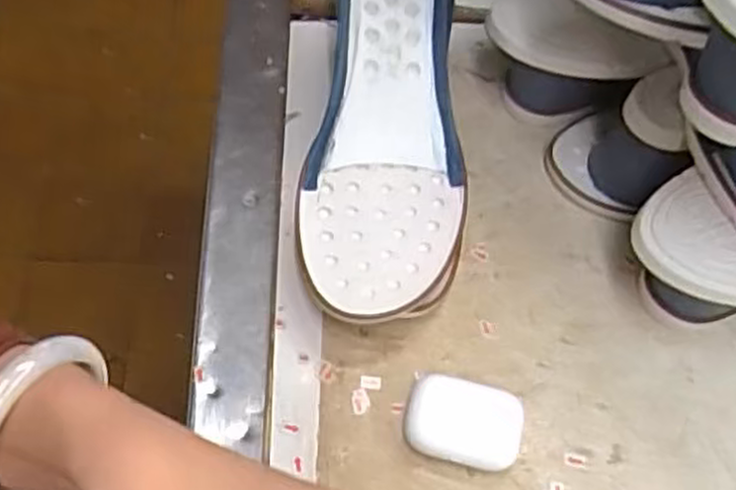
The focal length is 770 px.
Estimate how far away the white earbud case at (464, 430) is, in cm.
40.5
